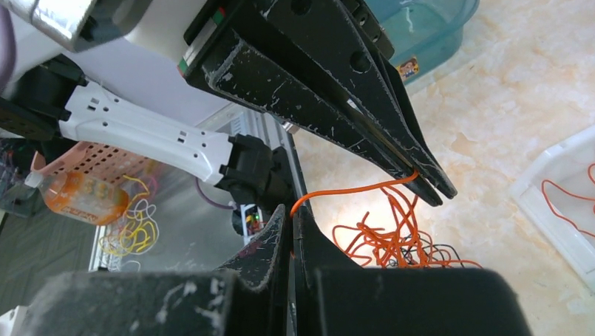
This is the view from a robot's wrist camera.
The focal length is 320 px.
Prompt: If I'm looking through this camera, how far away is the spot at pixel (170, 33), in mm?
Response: 115 mm

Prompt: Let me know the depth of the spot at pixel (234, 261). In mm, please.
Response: 83 mm

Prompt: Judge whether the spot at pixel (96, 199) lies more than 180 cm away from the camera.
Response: nope

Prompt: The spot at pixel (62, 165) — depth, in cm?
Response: 73.0 cm

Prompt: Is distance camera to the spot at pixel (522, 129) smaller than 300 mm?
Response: nope

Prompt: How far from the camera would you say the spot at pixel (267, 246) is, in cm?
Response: 9.3 cm

